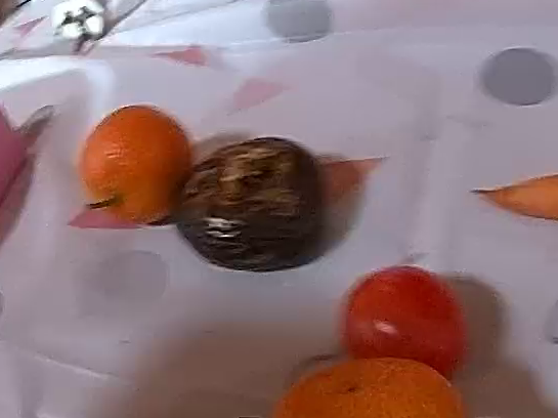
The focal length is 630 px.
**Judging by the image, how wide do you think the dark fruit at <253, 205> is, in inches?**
1.7 in

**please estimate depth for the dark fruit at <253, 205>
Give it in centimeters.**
17.2 cm

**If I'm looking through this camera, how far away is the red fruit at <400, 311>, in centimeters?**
13.9 cm

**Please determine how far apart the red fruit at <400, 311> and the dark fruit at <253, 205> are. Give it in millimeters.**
57 mm

